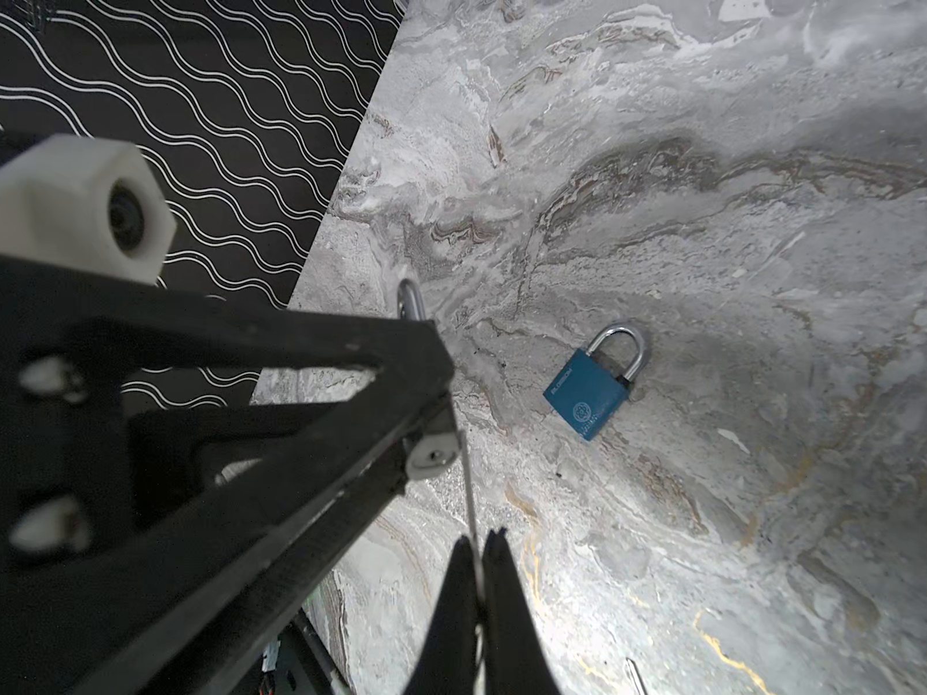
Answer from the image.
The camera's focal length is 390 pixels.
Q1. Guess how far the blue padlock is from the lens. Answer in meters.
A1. 0.214 m

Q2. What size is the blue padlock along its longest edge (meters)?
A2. 0.063 m

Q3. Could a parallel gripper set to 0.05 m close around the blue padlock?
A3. yes

